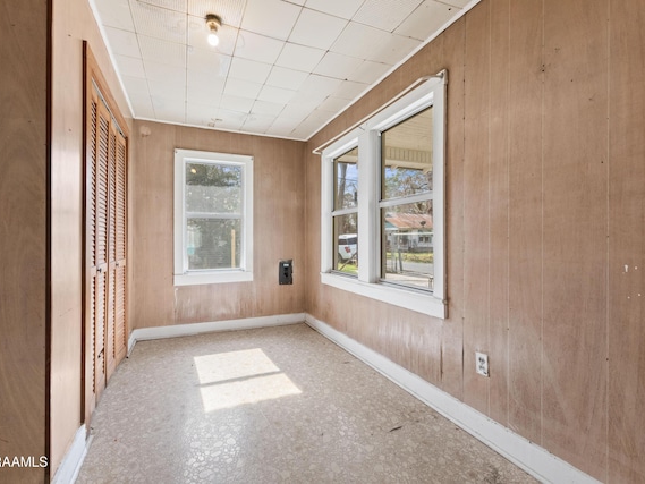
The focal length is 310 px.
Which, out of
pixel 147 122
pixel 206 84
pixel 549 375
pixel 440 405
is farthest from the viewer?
pixel 147 122

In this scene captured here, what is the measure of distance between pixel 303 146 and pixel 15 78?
3.56 m

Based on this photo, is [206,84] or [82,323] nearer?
[82,323]

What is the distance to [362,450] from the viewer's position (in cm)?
184

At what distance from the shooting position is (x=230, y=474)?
1624mm

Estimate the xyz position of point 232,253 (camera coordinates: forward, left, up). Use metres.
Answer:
(4.29, 1.26, -0.15)

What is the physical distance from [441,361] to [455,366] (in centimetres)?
12

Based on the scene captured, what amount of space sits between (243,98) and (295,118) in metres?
0.75

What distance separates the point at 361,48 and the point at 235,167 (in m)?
2.42

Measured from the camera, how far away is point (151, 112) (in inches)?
140

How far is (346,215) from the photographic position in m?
3.79

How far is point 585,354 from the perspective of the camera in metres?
1.49

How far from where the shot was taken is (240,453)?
178cm

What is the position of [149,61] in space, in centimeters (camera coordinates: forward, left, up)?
(254, 145, 151)

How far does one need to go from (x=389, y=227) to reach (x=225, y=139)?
8.47 ft

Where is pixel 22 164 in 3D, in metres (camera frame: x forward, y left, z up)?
(1.29, 1.30, 0.33)

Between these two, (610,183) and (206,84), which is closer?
(610,183)

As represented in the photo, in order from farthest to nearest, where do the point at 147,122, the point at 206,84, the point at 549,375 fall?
1. the point at 147,122
2. the point at 206,84
3. the point at 549,375

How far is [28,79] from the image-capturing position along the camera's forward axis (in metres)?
1.29

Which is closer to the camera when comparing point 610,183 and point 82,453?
point 610,183

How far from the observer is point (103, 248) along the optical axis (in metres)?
2.34

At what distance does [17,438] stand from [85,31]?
217cm

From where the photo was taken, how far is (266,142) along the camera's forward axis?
4370 millimetres
